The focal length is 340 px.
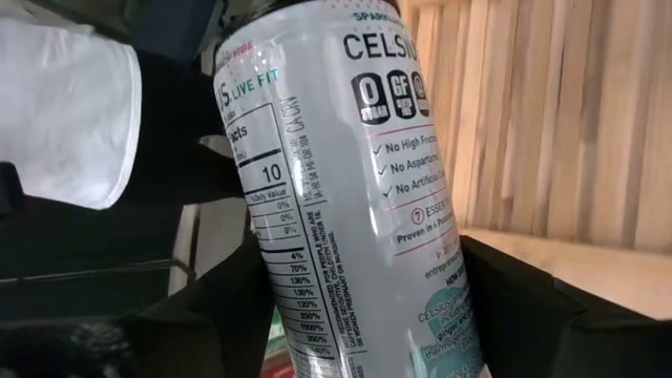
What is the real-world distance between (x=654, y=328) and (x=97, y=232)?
218.4 centimetres

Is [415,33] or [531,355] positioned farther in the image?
[415,33]

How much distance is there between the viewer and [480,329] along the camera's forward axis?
0.289ft

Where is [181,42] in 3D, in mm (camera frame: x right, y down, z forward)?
(-621, -560, 1294)

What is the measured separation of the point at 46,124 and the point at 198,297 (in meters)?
0.69

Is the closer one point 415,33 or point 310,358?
point 310,358

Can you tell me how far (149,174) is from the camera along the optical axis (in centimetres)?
72.9

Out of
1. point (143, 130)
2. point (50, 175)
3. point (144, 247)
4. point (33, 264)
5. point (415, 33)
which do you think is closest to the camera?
point (415, 33)

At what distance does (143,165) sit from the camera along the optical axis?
70.7 centimetres

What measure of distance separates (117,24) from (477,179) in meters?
1.68

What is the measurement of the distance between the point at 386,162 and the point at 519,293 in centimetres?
4.0

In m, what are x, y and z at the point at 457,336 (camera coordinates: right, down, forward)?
(0.028, 0.036, 0.082)

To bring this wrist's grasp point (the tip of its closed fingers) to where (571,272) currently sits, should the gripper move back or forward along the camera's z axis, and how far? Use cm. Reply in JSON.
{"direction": "forward", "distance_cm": 15.4}

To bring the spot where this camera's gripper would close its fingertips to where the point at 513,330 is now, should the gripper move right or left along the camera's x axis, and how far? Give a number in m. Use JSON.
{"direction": "right", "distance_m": 0.027}

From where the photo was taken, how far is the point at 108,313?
72.42 inches

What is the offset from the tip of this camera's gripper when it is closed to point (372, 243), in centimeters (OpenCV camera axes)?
(-0.4, -0.6, -3.3)

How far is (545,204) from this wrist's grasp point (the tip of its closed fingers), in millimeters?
232

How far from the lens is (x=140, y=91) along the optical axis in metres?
0.66

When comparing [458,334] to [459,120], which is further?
[459,120]

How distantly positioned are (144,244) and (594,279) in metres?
2.15

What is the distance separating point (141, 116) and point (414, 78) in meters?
0.73

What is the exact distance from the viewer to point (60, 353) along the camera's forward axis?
0.113ft

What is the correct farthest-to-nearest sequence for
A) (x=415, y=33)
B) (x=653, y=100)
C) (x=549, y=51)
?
(x=415, y=33), (x=549, y=51), (x=653, y=100)

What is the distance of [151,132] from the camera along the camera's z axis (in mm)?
707

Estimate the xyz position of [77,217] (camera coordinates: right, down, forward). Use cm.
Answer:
(-134.1, 15.0, 169.5)

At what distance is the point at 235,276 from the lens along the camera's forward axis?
0.242 feet

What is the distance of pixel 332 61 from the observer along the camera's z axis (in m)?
0.07
